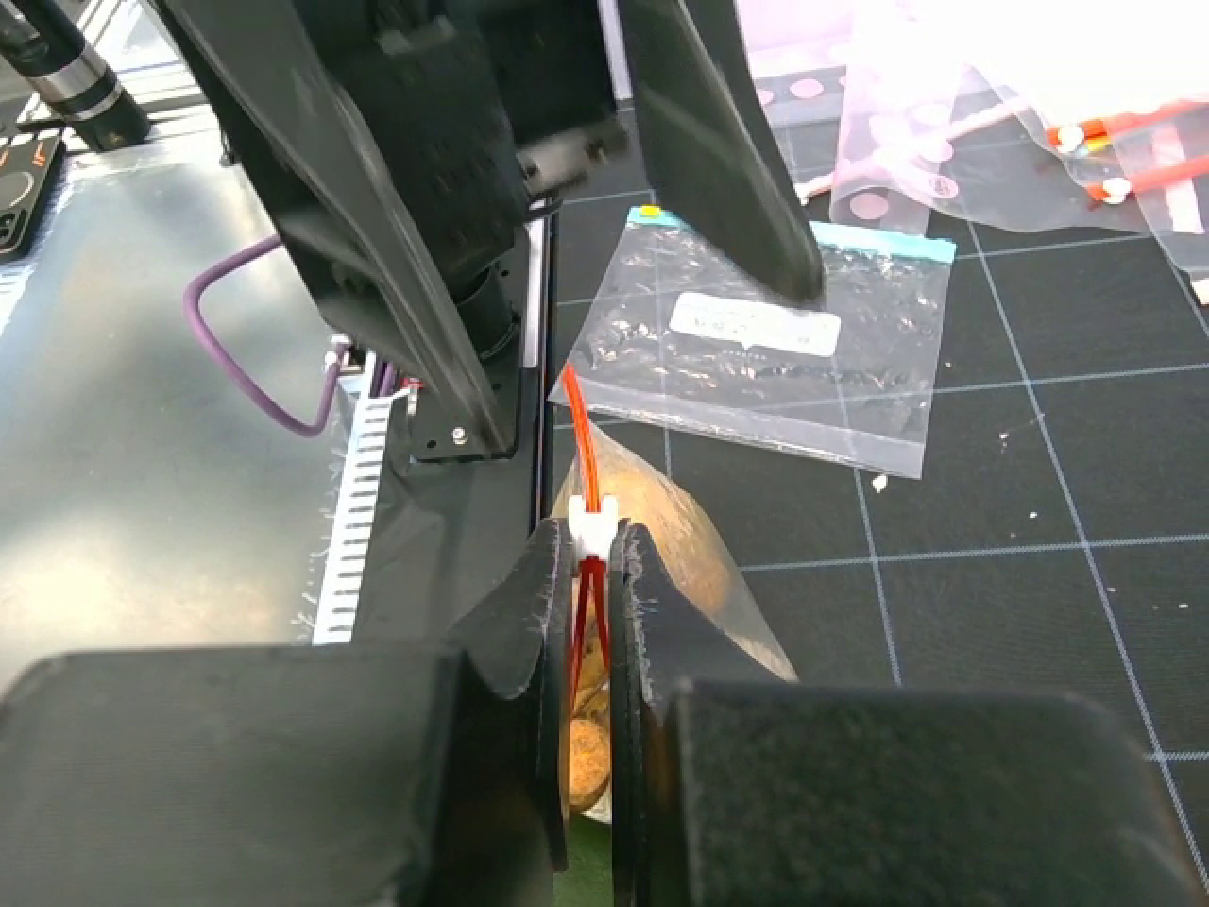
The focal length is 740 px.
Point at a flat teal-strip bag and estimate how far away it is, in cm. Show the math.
Location: (766, 341)
Edges: (592, 306), (938, 361)
Apparent size = √((938 − 592)² + (361 − 306)²) = 350 px
Real size ≈ 22.7 cm
Distance from the camera = focal length × real size ÷ apparent size = 740 × 22.7 ÷ 350 = 48.0 cm
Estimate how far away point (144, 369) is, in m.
0.560
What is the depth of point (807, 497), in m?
0.423
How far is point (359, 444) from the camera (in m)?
0.492
